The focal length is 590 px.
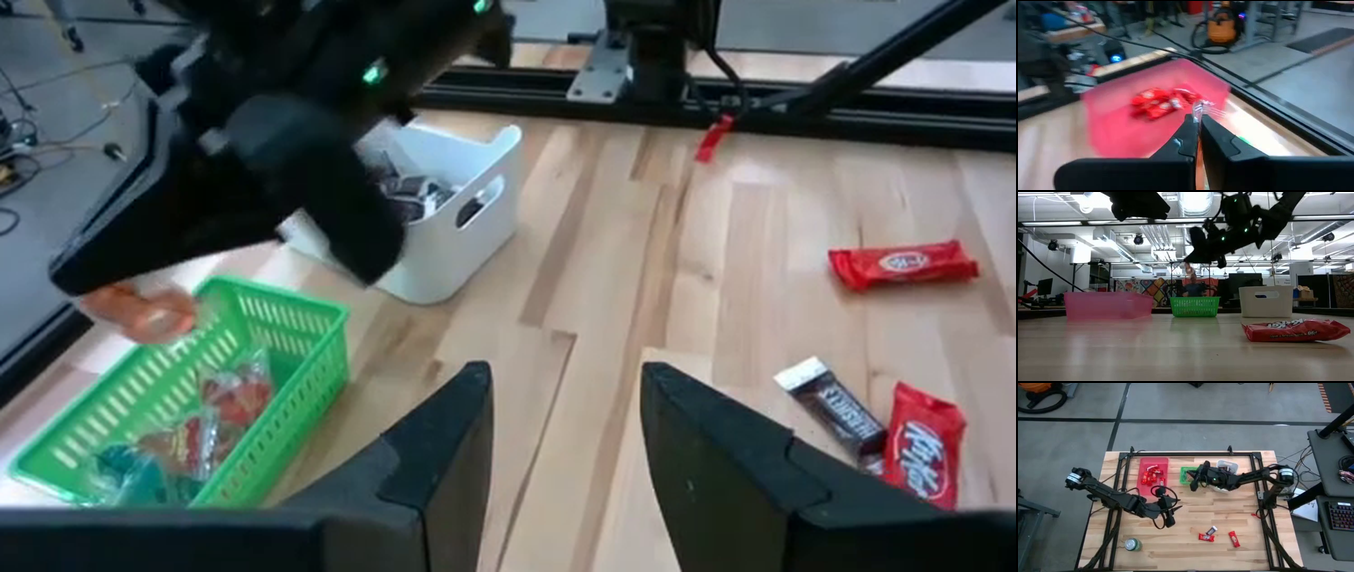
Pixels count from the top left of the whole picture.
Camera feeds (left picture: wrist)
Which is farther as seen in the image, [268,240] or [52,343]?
[52,343]

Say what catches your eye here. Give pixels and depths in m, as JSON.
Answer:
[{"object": "small orange-wrapped candy", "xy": [137, 309], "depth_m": 0.225}]

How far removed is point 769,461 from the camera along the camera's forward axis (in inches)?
2.66

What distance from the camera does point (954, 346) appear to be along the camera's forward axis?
353 millimetres

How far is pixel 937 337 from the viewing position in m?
0.358

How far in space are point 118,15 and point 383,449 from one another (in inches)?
188.00

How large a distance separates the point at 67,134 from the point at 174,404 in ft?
9.915

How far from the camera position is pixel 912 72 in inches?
22.98

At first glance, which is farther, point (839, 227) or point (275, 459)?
point (839, 227)

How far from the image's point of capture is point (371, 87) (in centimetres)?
22.6

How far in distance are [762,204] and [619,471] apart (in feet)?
0.875

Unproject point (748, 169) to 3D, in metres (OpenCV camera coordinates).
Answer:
(0.210, -0.102, 0.505)

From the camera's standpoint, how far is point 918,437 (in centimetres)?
29.5

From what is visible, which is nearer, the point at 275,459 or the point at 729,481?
the point at 729,481

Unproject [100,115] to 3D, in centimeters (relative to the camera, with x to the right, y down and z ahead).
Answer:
(-195.2, -81.8, 279.6)

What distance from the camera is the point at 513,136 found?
429 millimetres

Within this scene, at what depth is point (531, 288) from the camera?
426mm

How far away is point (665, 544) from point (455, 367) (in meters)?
0.164
